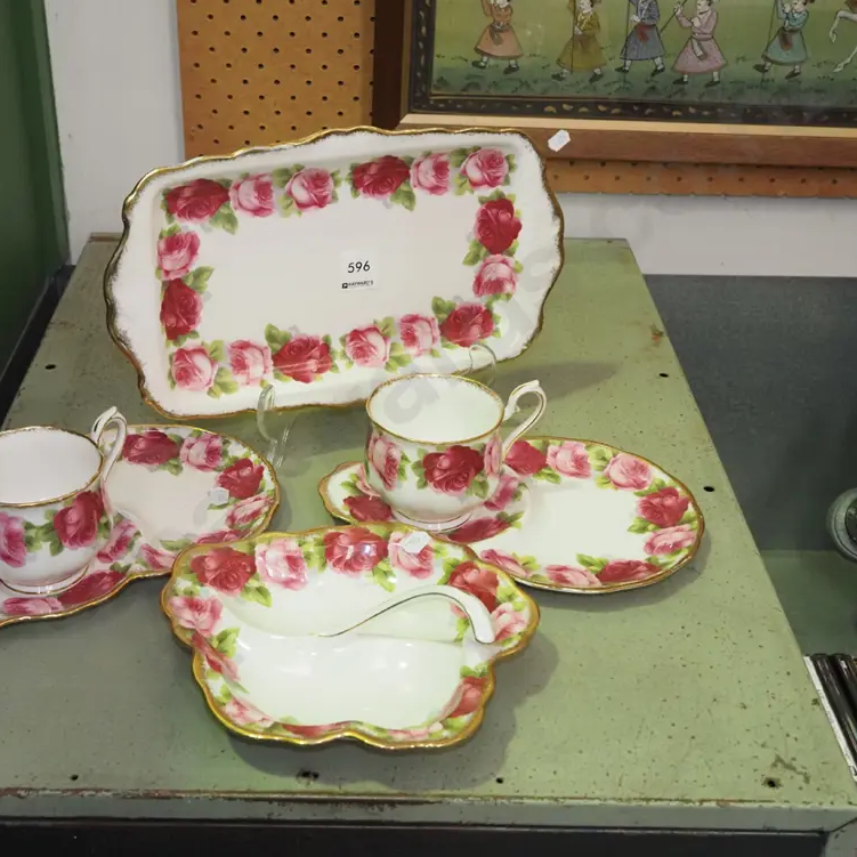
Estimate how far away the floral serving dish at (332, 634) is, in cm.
62.8
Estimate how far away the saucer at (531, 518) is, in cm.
75.4
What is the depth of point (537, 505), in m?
0.74
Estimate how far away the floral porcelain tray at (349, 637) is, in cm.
62.8
